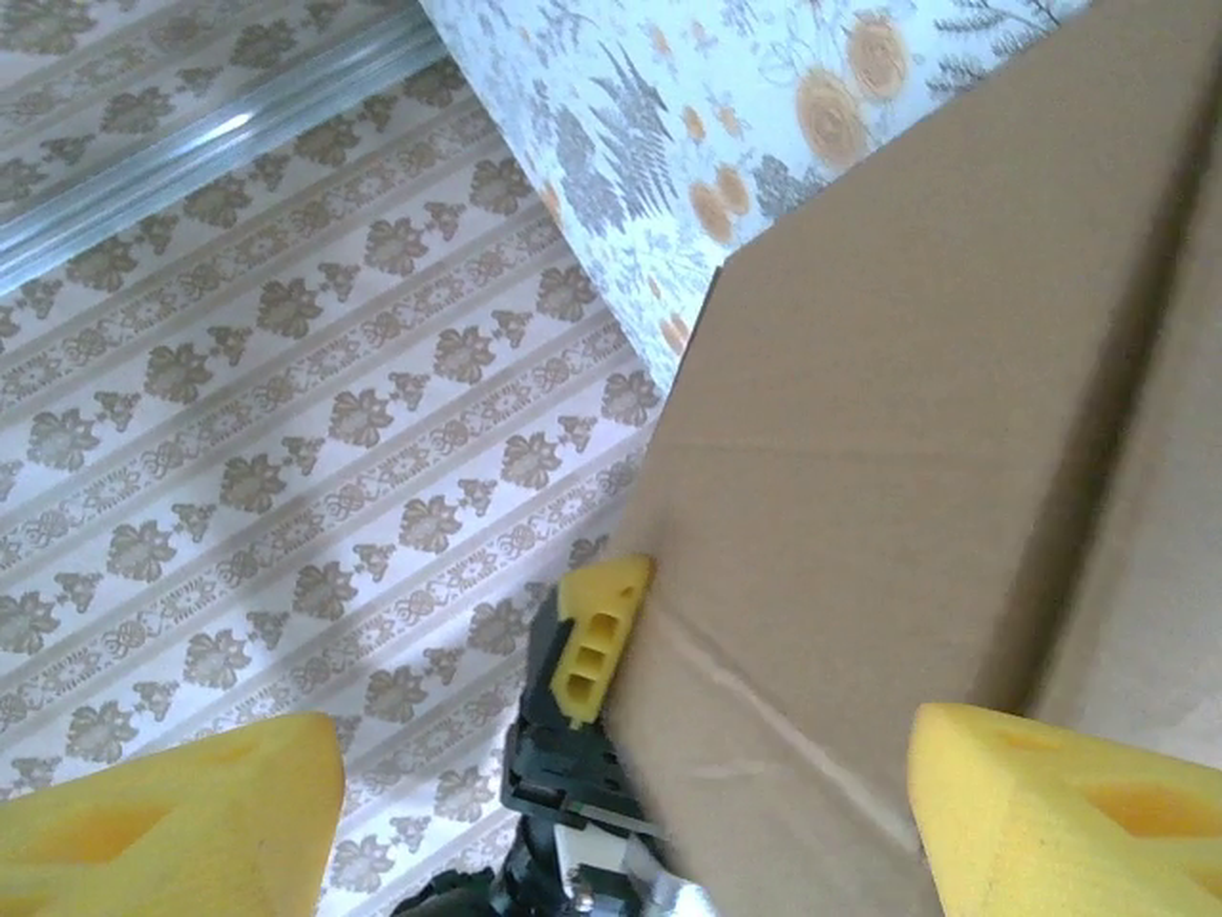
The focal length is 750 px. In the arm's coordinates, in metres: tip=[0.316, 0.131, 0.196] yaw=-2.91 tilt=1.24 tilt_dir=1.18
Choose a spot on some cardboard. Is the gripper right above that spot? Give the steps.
Cardboard: pixel (881, 457)
Going straight down, the gripper lands: right of the image
Error right in the image ≈ -0.016 m
Error up in the image ≈ -0.066 m
Image right, in the arm's axes = (cos(yaw), sin(yaw)) = (cos(-2.91), sin(-2.91)) = (-0.973, -0.230)
Image up, in the arm's axes = (-sin(yaw), cos(yaw)) = (0.230, -0.973)
Move = error right * image right + error up * image up = -0.016 * (-0.973, -0.230) + (-0.066) * (0.230, -0.973) = (0.000, 0.068) m
New position = tip + move = (0.316, 0.131) + (0.000, 0.068) = (0.316, 0.199) m
Distance to move = sqrt(0.000^2 + 0.068^2) = 0.068 m
Lined up (within 0.02 m)? 0.068 >= 0.02, so no
